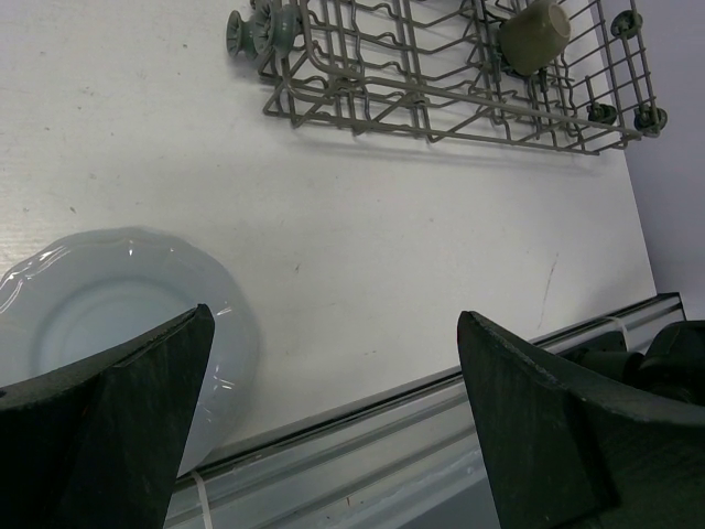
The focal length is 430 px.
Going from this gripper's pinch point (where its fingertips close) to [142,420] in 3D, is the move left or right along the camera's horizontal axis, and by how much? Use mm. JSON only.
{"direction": "left", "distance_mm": 43}

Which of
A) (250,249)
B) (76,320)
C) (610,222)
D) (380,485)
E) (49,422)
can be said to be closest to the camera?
(49,422)

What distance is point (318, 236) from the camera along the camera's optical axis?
34.3cm

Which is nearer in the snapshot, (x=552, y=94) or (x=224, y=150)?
(x=224, y=150)

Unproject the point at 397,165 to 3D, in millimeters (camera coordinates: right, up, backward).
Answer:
(42, 93, -396)

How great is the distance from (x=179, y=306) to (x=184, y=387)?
165 mm

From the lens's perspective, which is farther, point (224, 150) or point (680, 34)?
point (680, 34)

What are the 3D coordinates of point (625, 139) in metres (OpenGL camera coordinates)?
(0.321, 0.150, -0.499)

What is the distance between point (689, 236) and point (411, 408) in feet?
1.730

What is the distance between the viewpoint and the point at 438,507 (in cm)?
36.1

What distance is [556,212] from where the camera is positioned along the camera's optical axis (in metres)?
0.515

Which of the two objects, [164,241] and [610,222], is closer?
[164,241]

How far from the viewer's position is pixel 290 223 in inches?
13.06

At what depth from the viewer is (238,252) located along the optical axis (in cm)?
30.8

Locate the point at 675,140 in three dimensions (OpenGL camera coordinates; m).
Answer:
(0.461, 0.180, -0.604)

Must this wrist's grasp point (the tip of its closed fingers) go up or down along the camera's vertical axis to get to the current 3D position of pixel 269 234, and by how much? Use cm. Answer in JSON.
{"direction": "up", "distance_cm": 4.2}

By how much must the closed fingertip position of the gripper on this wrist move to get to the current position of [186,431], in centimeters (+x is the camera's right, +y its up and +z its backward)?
(-4.3, -3.1, 2.1)

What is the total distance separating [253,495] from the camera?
0.940ft

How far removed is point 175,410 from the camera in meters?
0.120

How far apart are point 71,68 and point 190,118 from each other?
2.93 inches

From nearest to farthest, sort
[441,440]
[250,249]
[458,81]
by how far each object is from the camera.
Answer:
[250,249] < [441,440] < [458,81]

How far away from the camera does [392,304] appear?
0.370 meters

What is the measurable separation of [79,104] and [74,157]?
3.5cm

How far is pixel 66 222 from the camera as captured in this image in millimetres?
256

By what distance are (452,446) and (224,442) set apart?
201 millimetres

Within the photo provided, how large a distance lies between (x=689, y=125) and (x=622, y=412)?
71.2cm

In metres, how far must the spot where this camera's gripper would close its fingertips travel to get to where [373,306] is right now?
0.213
